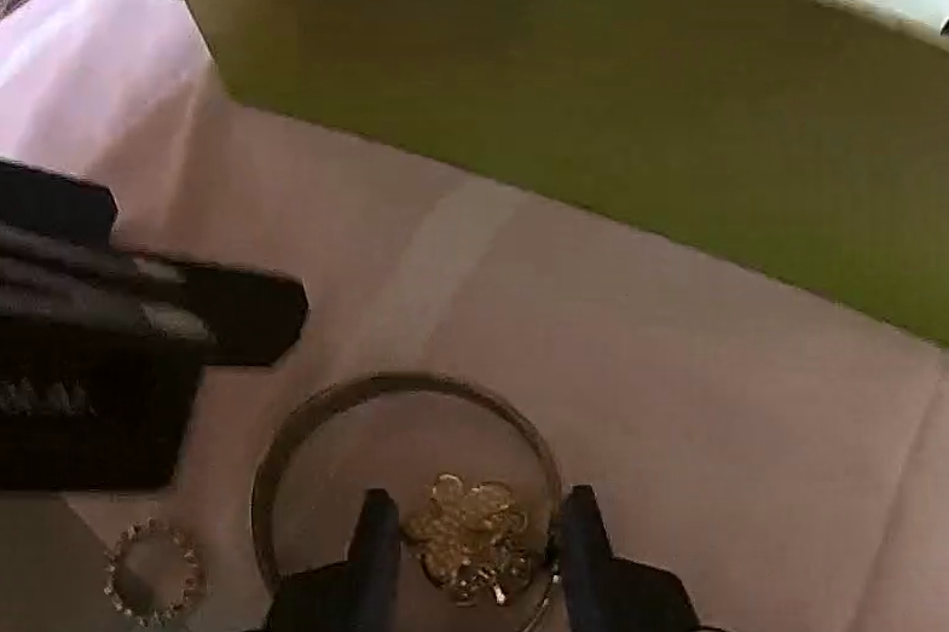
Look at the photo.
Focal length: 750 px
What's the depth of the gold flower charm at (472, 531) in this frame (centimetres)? That's 13.0 centimetres.
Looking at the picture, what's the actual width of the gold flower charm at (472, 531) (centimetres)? It measures about 2.4 centimetres.
